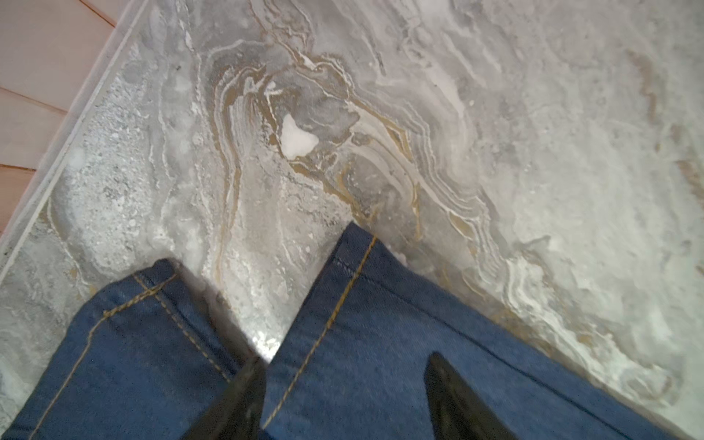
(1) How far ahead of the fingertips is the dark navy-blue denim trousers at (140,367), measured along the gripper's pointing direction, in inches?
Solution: Roughly 0.6 inches ahead of the tips.
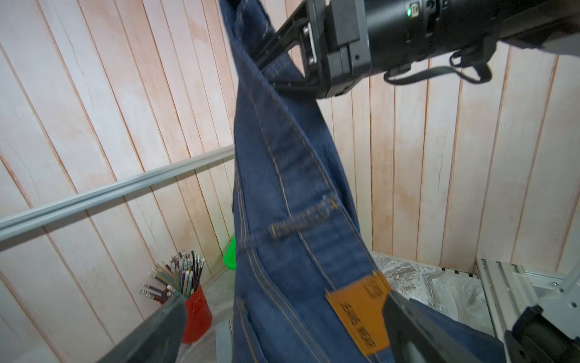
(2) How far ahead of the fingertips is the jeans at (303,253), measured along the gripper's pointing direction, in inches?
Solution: Roughly 3.1 inches ahead of the tips.
